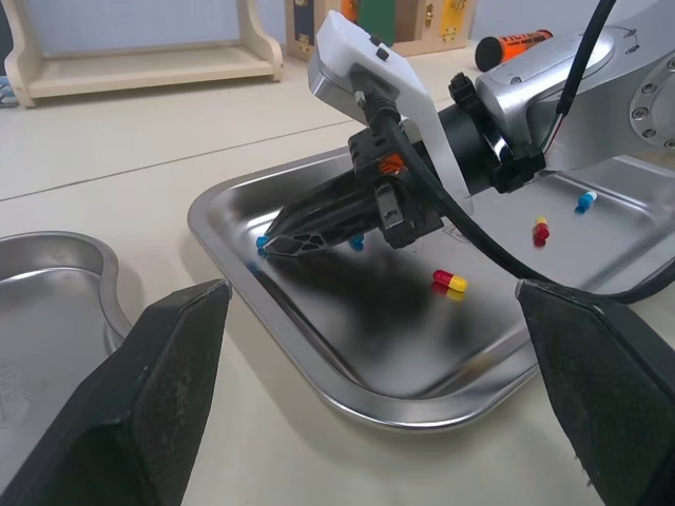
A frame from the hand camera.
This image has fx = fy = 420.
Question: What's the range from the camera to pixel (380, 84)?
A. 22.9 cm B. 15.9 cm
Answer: B.

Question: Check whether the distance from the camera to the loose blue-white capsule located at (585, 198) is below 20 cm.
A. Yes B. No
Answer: B.

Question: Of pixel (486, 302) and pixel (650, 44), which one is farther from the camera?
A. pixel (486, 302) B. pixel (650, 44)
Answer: A.

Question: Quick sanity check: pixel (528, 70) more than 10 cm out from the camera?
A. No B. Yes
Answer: B.

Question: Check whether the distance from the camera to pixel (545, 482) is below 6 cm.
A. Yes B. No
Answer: B.

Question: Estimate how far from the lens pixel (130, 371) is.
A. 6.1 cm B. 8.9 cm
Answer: A.

